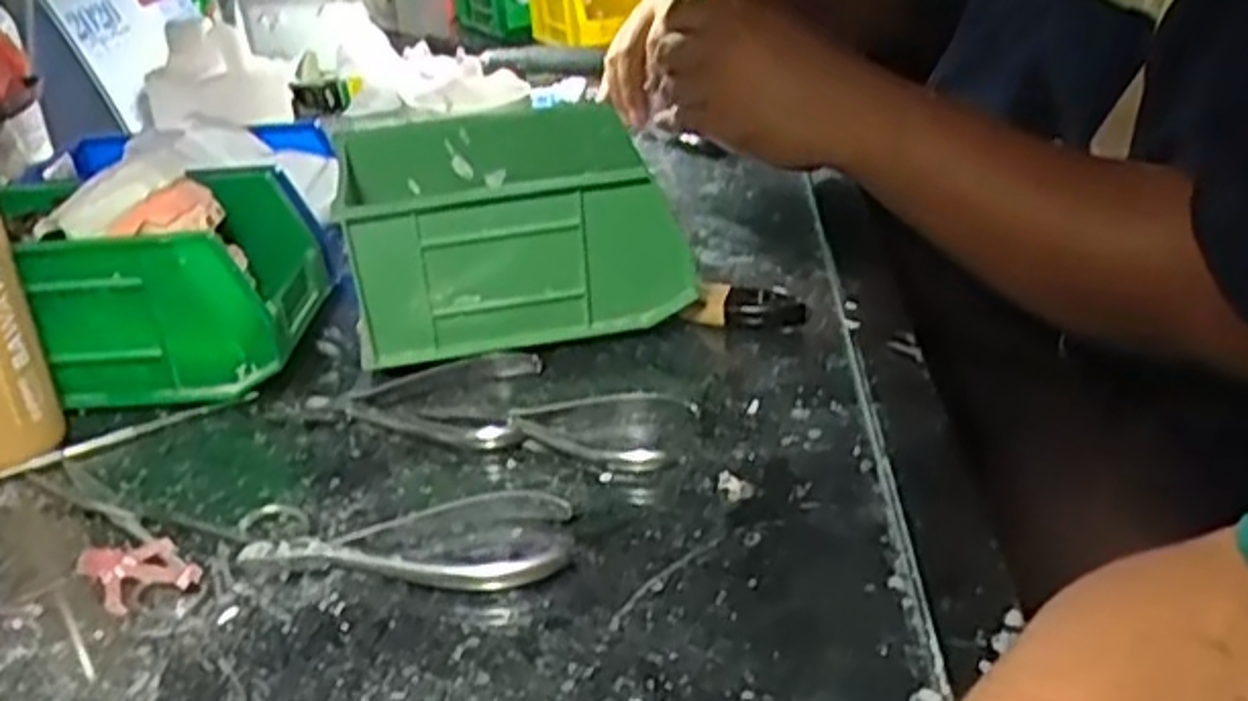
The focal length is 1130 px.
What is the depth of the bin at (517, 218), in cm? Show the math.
Edges: (350, 267), (677, 218)
Real size ≈ 17.2 cm
Apparent size = √((677 − 350)² + (267 − 218)²) = 331 px
Depth = focal length × real size / apparent size = 1130 × 17.2 / 331 = 58.7 cm
